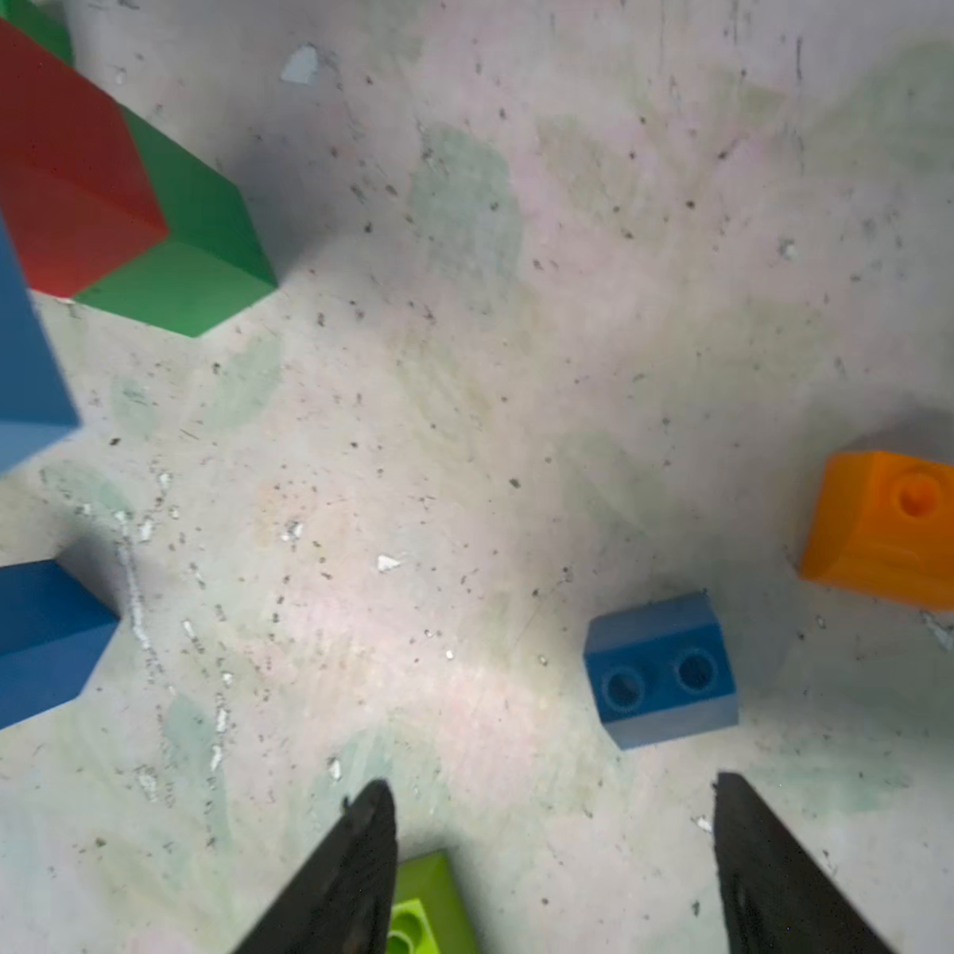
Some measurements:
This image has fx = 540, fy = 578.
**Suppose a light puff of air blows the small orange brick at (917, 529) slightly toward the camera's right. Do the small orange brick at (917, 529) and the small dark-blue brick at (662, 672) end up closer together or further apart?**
further apart

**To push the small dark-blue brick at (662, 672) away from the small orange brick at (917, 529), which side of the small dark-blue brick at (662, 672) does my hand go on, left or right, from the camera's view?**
right

